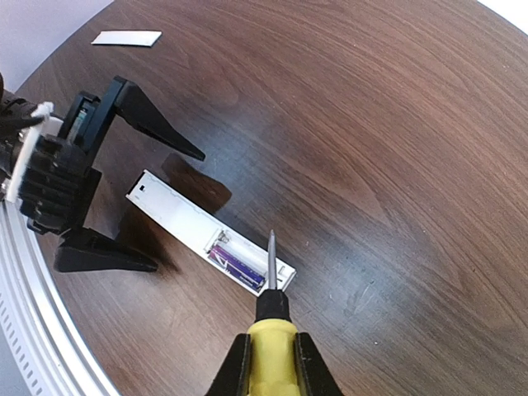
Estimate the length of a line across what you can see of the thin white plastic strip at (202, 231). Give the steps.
Physical size ≈ 2.9 cm
Edges: (191, 249), (213, 217)
Apparent size = √((213 − 191)² + (249 − 217)²) = 39 px
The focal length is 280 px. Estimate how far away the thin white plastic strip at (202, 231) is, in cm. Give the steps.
Depth = focal length × physical size ÷ apparent size = 280 × 2.9 ÷ 39 = 20.8 cm
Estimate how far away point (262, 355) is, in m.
0.075
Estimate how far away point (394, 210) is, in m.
0.207
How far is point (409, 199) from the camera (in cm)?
20.8
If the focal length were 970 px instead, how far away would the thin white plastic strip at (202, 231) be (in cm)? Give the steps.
Depth = focal length × physical size ÷ apparent size = 970 × 2.9 ÷ 39 = 72.1 cm
